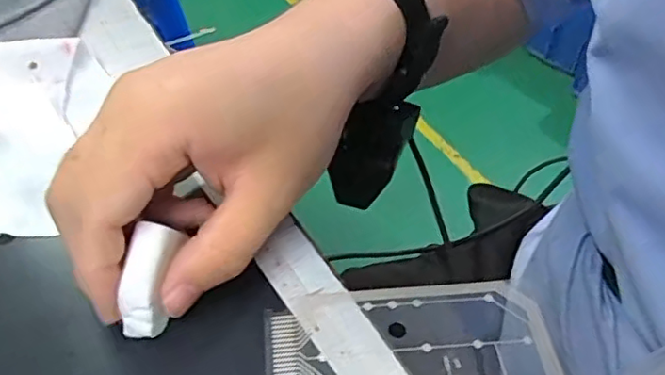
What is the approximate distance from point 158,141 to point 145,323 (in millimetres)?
68

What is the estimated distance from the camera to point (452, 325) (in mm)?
224

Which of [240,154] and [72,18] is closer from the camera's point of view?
[240,154]

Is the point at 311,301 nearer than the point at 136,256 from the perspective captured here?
No

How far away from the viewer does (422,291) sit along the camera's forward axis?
0.766ft

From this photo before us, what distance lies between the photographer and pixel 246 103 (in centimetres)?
20.7

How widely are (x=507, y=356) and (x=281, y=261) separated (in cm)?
9.3

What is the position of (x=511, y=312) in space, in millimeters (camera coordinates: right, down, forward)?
(69, 48, 229)

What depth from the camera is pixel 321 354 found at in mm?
216

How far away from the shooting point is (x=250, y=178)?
0.695ft

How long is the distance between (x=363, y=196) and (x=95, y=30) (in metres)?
0.196

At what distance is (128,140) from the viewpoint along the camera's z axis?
0.193m

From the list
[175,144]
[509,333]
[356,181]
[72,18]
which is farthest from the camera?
[72,18]

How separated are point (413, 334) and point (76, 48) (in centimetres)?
22.5

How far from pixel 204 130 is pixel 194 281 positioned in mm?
56

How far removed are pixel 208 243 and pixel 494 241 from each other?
310 millimetres

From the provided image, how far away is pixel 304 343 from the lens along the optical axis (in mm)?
219

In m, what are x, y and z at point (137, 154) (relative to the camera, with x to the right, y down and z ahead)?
(-0.062, -0.010, 0.192)

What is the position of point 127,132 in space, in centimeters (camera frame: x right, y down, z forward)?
(-6.7, -1.8, 19.5)

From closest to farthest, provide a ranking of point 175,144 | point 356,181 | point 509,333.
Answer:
1. point 175,144
2. point 509,333
3. point 356,181

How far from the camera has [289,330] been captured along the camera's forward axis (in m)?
0.222

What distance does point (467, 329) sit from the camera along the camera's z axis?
0.223m

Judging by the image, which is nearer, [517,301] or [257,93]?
[257,93]
